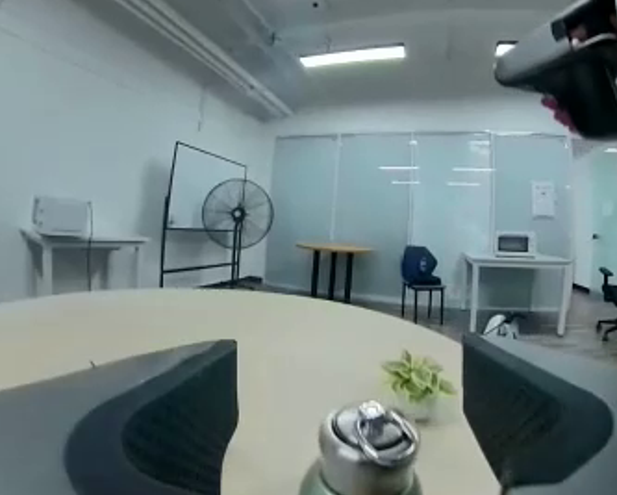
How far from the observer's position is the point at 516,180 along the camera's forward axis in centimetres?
285.7

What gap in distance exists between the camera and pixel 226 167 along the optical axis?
10.740ft

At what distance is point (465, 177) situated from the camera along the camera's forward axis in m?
3.113

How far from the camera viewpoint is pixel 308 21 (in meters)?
2.769

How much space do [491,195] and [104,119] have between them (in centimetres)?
425.3

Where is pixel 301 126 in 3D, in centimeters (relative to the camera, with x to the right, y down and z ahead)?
(-14.8, -181.9, 400.9)

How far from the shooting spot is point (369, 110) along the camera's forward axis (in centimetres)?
357.6

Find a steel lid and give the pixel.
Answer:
[369,445]

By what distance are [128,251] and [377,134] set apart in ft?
10.713

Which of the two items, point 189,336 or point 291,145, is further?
point 291,145

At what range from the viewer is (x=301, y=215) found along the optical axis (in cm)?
405.3

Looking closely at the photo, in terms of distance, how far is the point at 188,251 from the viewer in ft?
10.470

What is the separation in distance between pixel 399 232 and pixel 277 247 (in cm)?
181.8

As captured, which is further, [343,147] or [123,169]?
[343,147]

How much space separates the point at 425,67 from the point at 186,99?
10.499 feet

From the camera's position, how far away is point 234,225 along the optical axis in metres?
3.272

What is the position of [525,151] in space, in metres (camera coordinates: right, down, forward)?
(2.755, -1.175, 2.772)

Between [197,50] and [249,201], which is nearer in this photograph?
[197,50]
